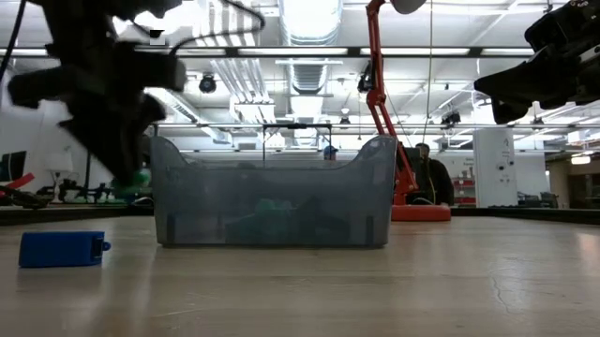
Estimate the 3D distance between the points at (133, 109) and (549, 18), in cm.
50.6
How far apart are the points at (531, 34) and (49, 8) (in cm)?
54.1
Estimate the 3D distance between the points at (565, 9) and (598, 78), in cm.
11.3
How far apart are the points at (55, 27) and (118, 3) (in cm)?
6.4
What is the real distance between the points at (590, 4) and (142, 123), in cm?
50.6
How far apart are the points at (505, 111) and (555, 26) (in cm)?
12.5
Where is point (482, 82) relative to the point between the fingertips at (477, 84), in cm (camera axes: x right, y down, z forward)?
0.2, -0.1, -0.6
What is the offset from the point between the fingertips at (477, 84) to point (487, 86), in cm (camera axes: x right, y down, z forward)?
0.7, 0.4, -0.8
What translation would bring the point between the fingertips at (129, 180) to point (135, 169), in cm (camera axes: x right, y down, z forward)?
0.1, -1.1, 0.8
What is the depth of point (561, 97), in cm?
36.1
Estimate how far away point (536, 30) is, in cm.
38.1
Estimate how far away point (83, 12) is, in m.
0.29
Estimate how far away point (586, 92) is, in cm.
33.9
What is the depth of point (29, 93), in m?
0.22
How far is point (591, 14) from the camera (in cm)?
33.1
